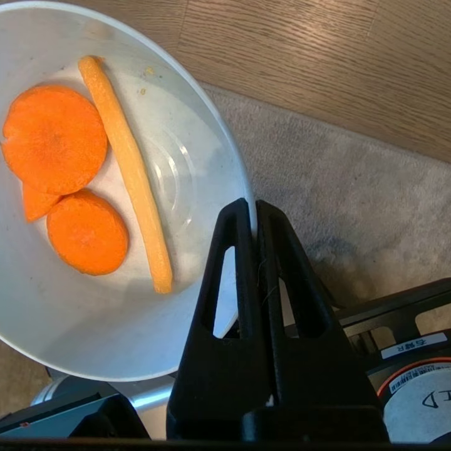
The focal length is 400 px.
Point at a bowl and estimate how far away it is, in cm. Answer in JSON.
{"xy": [91, 324], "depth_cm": 16.2}
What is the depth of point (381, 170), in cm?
73.8
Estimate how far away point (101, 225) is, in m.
0.16
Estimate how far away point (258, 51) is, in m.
0.70
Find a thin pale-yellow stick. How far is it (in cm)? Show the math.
Location: (108, 105)
Edge pixels: (91, 56), (171, 291)
Span in the image = sqrt((171 - 91)^2 + (291 - 56)^2) = 248 px
Real span ≈ 9.3 cm
Depth = focal length * real span / span in the image = 400 * 9.3 / 248 = 15.0 cm
